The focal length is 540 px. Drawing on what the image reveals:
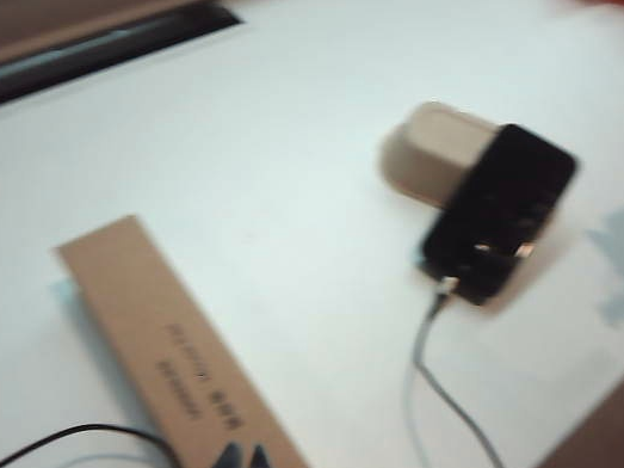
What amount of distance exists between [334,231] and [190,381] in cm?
22.5

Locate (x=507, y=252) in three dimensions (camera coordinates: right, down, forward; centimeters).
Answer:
(17.8, 1.7, 49.9)

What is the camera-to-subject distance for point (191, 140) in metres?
0.58

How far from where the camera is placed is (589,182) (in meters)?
0.62

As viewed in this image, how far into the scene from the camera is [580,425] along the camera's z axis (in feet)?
1.46

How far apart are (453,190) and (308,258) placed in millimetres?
153

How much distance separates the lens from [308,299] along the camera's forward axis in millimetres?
483

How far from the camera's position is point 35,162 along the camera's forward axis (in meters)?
0.53

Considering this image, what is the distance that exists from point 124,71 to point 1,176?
18.8 cm

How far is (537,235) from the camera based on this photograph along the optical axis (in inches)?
19.83

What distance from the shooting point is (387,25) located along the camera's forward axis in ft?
2.44

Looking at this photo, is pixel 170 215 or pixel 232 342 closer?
pixel 232 342

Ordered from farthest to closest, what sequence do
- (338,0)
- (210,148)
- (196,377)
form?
(338,0)
(210,148)
(196,377)

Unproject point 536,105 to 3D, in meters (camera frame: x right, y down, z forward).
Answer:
(0.278, -0.159, 0.686)

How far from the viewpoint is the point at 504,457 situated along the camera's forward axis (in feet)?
1.39

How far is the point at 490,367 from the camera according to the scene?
467 millimetres

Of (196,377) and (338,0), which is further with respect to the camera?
(338,0)

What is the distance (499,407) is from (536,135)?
0.26m

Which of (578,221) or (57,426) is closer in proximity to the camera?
(57,426)

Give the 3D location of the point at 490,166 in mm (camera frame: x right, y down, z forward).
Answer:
(169, -64, 519)

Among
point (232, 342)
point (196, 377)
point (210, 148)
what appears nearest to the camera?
point (196, 377)

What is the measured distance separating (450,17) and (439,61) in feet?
0.35

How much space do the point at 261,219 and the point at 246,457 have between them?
248 millimetres
